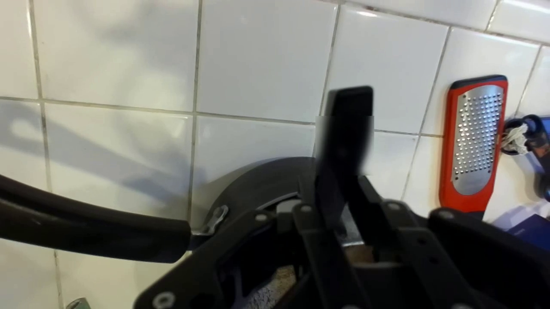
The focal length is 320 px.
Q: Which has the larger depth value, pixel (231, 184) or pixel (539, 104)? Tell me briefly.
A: As for pixel (231, 184) and pixel (539, 104), the farther away is pixel (539, 104).
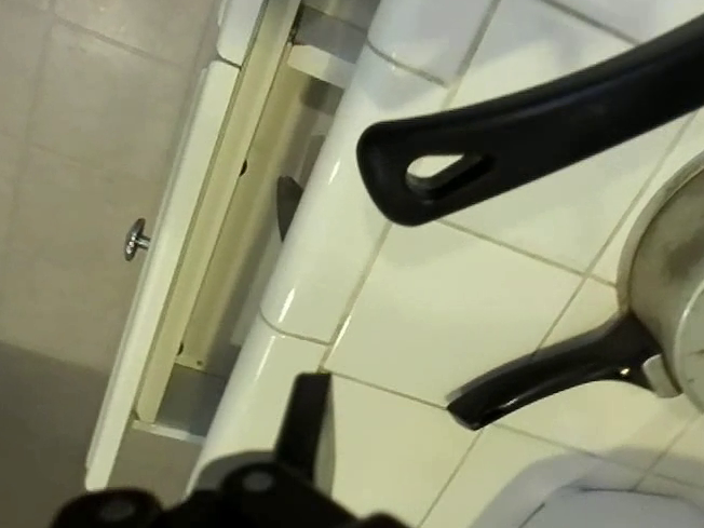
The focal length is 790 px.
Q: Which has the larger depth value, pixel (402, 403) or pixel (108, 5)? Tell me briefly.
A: As for pixel (402, 403) and pixel (108, 5), the farther away is pixel (108, 5).
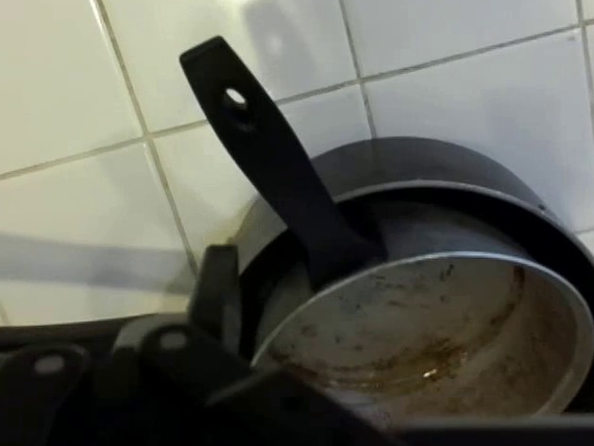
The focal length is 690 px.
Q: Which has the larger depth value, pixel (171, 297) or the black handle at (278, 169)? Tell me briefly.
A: As for pixel (171, 297) and the black handle at (278, 169), the farther away is pixel (171, 297).
